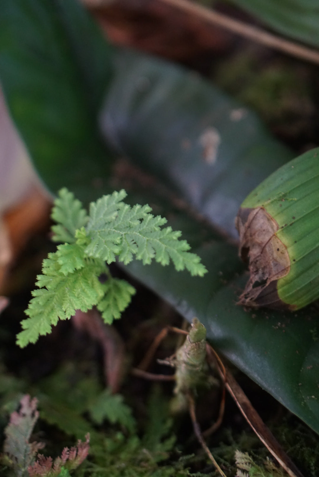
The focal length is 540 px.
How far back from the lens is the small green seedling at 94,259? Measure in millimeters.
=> 180
